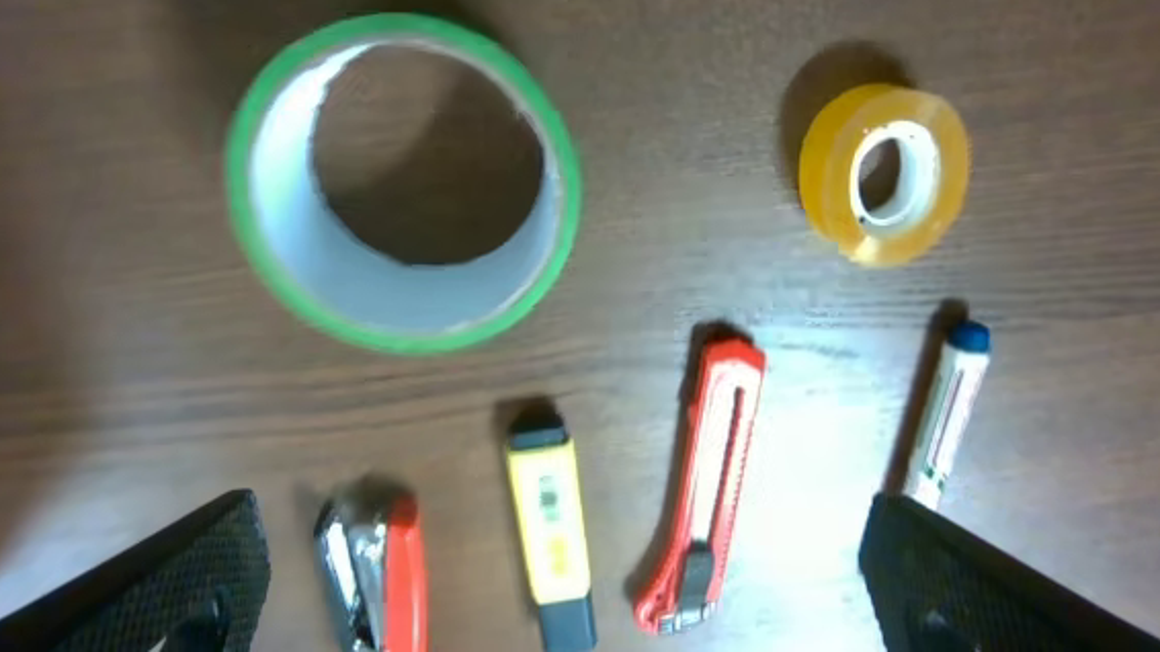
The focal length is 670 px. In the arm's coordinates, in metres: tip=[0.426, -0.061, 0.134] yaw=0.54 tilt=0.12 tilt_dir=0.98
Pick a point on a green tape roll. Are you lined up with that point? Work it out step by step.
Green tape roll: pixel (406, 181)
Spot straight below the gripper: (534, 279)
Gap right in the image ≈ -0.040 m
Gap up in the image ≈ 0.017 m
Image right, in the arm's axes = (cos(yaw), sin(yaw)) = (cos(0.54), sin(0.54)) = (0.858, 0.514)
Image up, in the arm's axes = (-sin(yaw), cos(yaw)) = (-0.514, 0.858)
Move = gap right × image right + gap up × image up = -0.040 × (0.858, 0.514) + 0.017 × (-0.514, 0.858) = (-0.043, -0.006) m
New position = tip + move = (0.426, -0.061) + (-0.043, -0.006) = (0.383, -0.067) m
Distance to move = √((-0.043)² + (-0.006)²) = 0.043 m
Lined up (within 0.02 m)? 0.043 ≥ 0.02, so no
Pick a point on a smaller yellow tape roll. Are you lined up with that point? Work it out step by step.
Smaller yellow tape roll: pixel (884, 173)
Spot straight below the gripper: (534, 279)
Gap right in the image ≈ 0.126 m
Gap up in the image ≈ 0.017 m
Image right, in the arm's axes = (cos(yaw), sin(yaw)) = (cos(0.54), sin(0.54)) = (0.858, 0.514)
Image up, in the arm's axes = (-sin(yaw), cos(yaw)) = (-0.514, 0.858)
Move = gap right × image right + gap up × image up = 0.126 × (0.858, 0.514) + 0.017 × (-0.514, 0.858) = (0.099, 0.079) m
New position = tip + move = (0.426, -0.061) + (0.099, 0.079) = (0.525, 0.018) m
Distance to move = √(0.099² + 0.079²) = 0.127 m
Lined up (within 0.02 m)? 0.127 ≥ 0.02, so no
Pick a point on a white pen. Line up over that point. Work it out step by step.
White pen: pixel (939, 417)
Spot straight below the gripper: (534, 279)
Gap right in the image ≈ 0.161 m
Gap up in the image ≈ -0.080 m
Image right, in the arm's axes = (cos(yaw), sin(yaw)) = (cos(0.54), sin(0.54)) = (0.858, 0.514)
Image up, in the arm's axes = (-sin(yaw), cos(yaw)) = (-0.514, 0.858)
Move = gap right × image right + gap up × image up = 0.161 × (0.858, 0.514) + (-0.080) × (-0.514, 0.858) = (0.179, 0.014) m
New position = tip + move = (0.426, -0.061) + (0.179, 0.014) = (0.605, -0.047) m
Distance to move = √(0.179² + 0.014²) = 0.180 m
Lined up before moving (within 0.02 m)? 0.180 ≥ 0.02, so no
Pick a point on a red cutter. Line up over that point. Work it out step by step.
Red cutter: pixel (701, 478)
Spot straight below the gripper: (534, 279)
Gap right in the image ≈ 0.067 m
Gap up in the image ≈ -0.106 m
Image right, in the arm's axes = (cos(yaw), sin(yaw)) = (cos(0.54), sin(0.54)) = (0.858, 0.514)
Image up, in the arm's axes = (-sin(yaw), cos(yaw)) = (-0.514, 0.858)
Move = gap right × image right + gap up × image up = 0.067 × (0.858, 0.514) + (-0.106) × (-0.514, 0.858) = (0.112, -0.057) m
New position = tip + move = (0.426, -0.061) + (0.112, -0.057) = (0.538, -0.118) m
Distance to move = √(0.112² + (-0.057)²) = 0.126 m
Lined up before moving (within 0.02 m)? 0.126 ≥ 0.02, so no
